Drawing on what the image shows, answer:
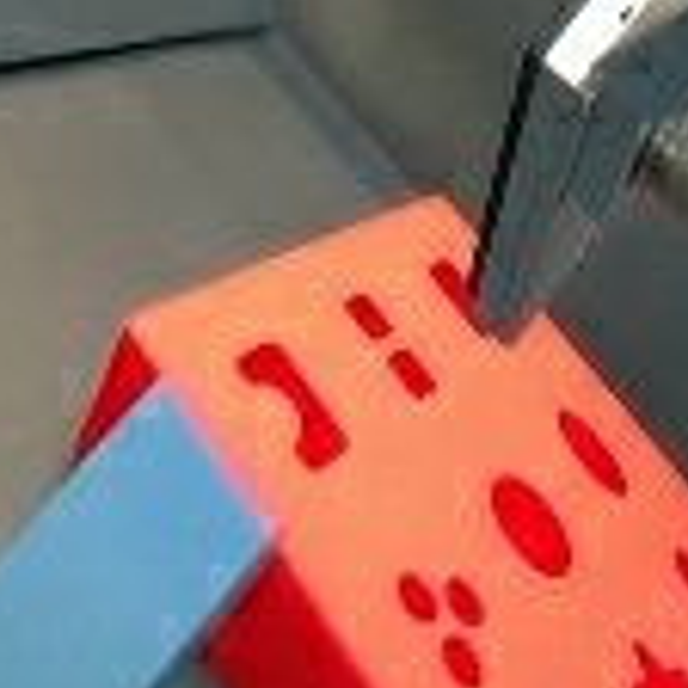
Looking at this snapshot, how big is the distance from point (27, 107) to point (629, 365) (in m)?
0.346

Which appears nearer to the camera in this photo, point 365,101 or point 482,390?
point 482,390

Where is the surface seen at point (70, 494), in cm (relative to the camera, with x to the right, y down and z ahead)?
(-6.2, 2.5, 21.4)

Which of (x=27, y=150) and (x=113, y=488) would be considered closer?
(x=113, y=488)

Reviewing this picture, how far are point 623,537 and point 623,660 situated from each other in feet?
0.180

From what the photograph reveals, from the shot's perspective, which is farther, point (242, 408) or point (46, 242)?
point (46, 242)

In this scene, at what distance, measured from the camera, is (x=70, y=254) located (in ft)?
1.311

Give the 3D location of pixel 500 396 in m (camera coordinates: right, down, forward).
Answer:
(0.065, 0.016, 0.420)

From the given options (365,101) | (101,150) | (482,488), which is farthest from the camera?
(365,101)

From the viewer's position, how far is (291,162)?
544mm

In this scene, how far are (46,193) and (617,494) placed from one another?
10.62 inches

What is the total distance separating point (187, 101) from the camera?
0.518 m

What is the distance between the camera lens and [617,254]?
561 mm

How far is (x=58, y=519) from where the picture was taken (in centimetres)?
21.3

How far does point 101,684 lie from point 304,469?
0.129m

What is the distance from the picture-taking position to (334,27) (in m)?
0.613

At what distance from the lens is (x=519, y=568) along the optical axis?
35.9 cm

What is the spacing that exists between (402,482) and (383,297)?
80 millimetres

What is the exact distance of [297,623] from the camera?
0.301m

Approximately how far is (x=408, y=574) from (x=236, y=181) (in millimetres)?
227

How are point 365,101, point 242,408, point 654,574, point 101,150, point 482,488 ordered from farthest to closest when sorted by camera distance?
1. point 365,101
2. point 101,150
3. point 654,574
4. point 482,488
5. point 242,408

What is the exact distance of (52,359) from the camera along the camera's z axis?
0.361 metres

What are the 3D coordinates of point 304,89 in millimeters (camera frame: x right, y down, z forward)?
(-26, -122, 604)
